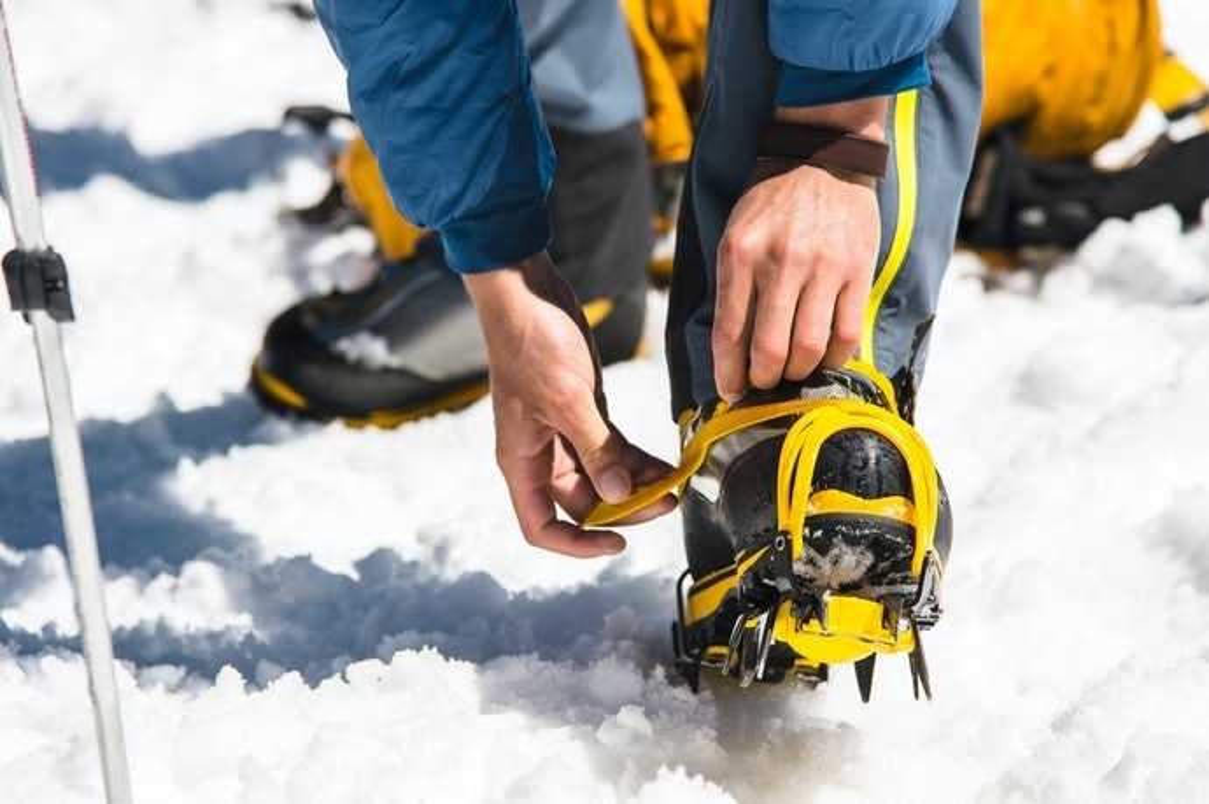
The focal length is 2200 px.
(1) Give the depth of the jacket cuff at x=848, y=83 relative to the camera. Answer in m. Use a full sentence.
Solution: Relative to the camera, the jacket cuff at x=848, y=83 sits at a depth of 1.18 m.
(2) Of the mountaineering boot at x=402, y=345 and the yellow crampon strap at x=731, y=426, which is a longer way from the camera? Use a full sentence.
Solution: When the mountaineering boot at x=402, y=345 and the yellow crampon strap at x=731, y=426 are compared by camera distance, the farther is the mountaineering boot.
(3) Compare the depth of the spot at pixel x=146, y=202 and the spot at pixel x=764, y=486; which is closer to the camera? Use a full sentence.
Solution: Looking at the spot at pixel x=146, y=202 and the spot at pixel x=764, y=486, the camera sits closer to the spot at pixel x=764, y=486.
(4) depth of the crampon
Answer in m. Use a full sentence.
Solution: In camera coordinates, the crampon has a depth of 1.14 m.
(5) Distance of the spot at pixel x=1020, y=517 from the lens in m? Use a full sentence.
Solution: The camera sees the spot at pixel x=1020, y=517 at a depth of 1.49 m.
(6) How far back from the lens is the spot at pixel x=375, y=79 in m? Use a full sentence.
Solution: The spot at pixel x=375, y=79 sits 1.22 m from the camera.
